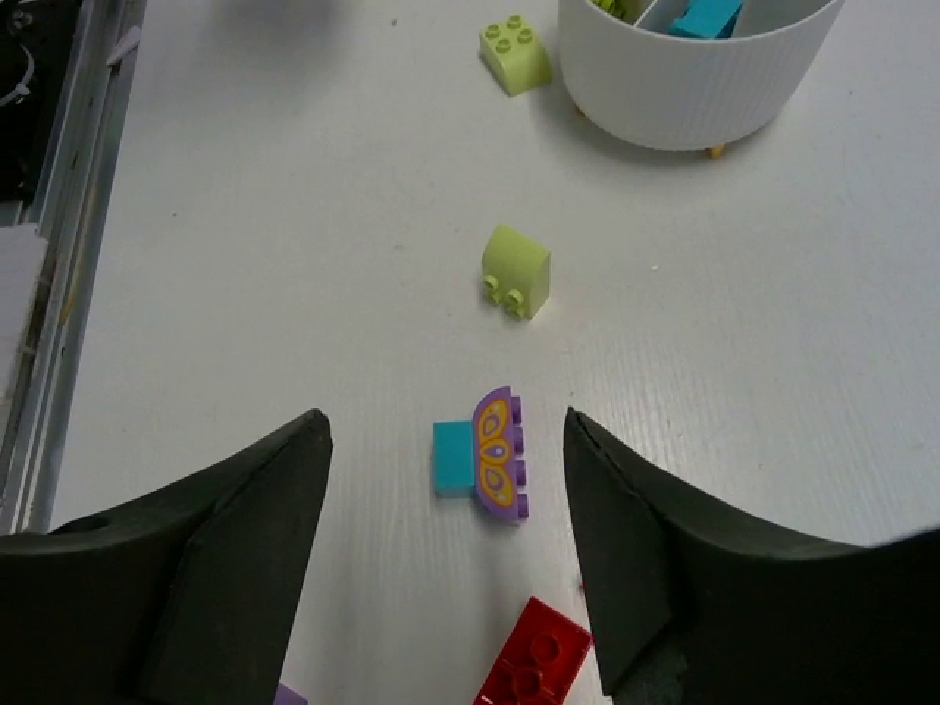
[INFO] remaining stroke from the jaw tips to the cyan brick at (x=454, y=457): 5cm
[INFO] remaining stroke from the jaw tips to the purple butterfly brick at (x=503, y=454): 5cm
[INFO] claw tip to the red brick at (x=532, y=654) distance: 15cm
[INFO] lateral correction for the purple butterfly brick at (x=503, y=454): Right
